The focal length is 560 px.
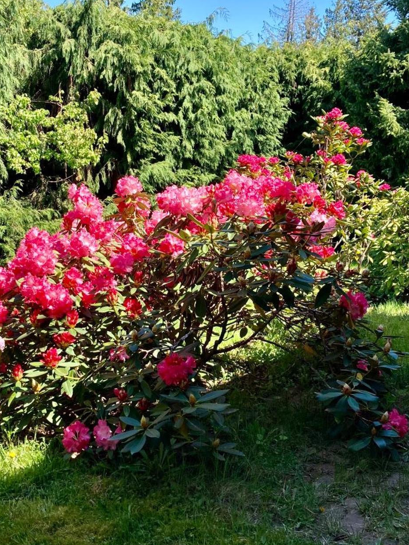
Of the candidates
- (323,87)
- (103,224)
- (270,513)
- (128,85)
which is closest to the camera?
(270,513)

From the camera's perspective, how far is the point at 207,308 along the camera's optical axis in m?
2.52

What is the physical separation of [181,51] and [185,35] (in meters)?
0.41

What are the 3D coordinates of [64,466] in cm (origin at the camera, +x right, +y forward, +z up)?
(-61, 241, -83)

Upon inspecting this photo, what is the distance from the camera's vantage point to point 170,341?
264cm

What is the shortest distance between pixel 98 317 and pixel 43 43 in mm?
6456

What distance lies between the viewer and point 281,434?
2693 mm

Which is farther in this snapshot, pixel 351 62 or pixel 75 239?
pixel 351 62

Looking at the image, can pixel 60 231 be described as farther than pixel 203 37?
No

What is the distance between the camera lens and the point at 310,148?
9.96 metres

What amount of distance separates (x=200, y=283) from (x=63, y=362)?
0.71 m

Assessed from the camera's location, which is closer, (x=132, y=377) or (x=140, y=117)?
(x=132, y=377)

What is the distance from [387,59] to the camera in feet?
27.0

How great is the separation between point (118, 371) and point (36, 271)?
58cm

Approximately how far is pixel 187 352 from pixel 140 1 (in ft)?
87.6

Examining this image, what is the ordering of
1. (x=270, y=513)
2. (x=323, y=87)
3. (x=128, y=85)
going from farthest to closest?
(x=323, y=87)
(x=128, y=85)
(x=270, y=513)

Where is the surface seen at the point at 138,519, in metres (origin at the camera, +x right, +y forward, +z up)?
(-0.25, 2.11, -0.92)

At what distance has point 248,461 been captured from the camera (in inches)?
96.1

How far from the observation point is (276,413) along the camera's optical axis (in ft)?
9.48

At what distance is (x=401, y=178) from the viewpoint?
6.77 m

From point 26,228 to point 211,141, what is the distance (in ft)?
10.0

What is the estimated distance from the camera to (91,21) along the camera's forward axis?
24.4ft

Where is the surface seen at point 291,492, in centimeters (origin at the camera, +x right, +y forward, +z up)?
(34, 229, -87)
